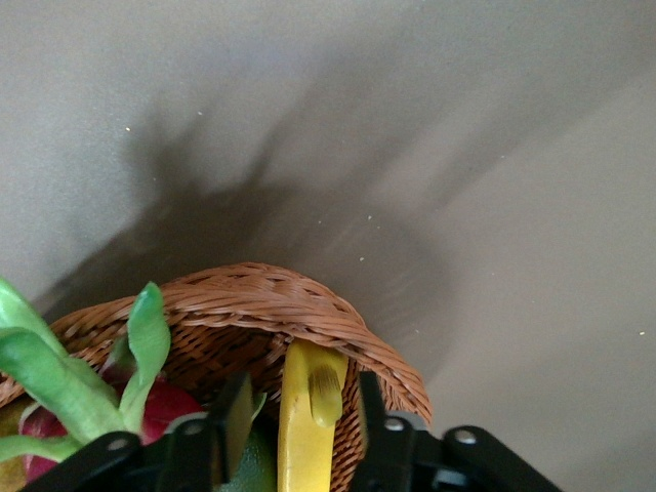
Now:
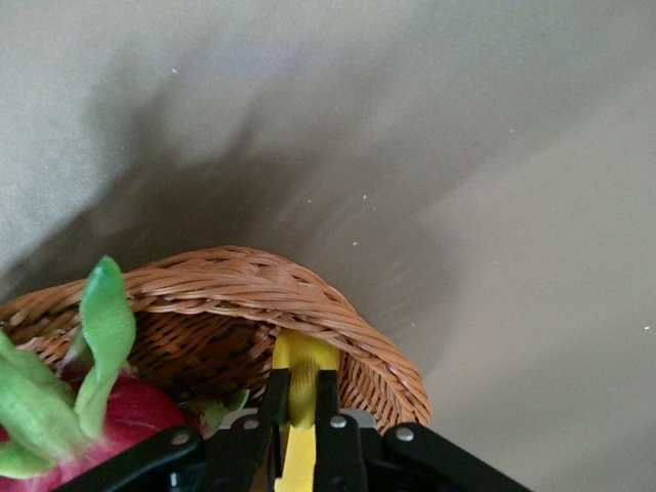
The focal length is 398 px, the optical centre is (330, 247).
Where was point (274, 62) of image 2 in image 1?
[286, 103]
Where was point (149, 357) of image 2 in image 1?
[176, 362]
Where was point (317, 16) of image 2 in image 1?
[324, 64]
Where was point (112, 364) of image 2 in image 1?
[151, 370]
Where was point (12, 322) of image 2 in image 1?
[67, 334]
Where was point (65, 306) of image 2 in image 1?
[111, 321]
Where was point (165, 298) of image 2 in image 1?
[195, 313]
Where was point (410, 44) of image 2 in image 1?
[407, 84]
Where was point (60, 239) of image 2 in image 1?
[99, 258]
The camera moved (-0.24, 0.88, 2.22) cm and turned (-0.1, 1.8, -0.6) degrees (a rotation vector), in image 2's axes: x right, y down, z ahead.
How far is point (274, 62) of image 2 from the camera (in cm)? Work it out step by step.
In image 1: (286, 103)
Lens distortion: small
With the camera's turn undone = (286, 103) rotated by (0.1, -1.8, 0.6) degrees = (275, 101)
Parallax in y = 101 - 62 = 39 px
Pixels from centre = 101 - 247 = -146 px
Depth = (focal length * move down - pixels from centre * move ahead) / parallax = (398 * 0.88 - (-146) * 2.22) / 39 = (350.24 - (-324.12)) / 39 = 674.36 / 39 = 17.3 cm
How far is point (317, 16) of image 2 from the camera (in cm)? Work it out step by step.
In image 1: (324, 64)
Lens distortion: small
With the camera's turn undone = (324, 64) rotated by (0.1, -1.8, 0.6) degrees = (313, 63)
Parallax in y = 63 - 16 = 47 px
Pixels from centre = 63 - 247 = -184 px
Depth = (focal length * move down - pixels from centre * move ahead) / parallax = (398 * 0.88 - (-184) * 2.22) / 47 = (350.24 - (-408.48)) / 47 = 758.72 / 47 = 16.1 cm
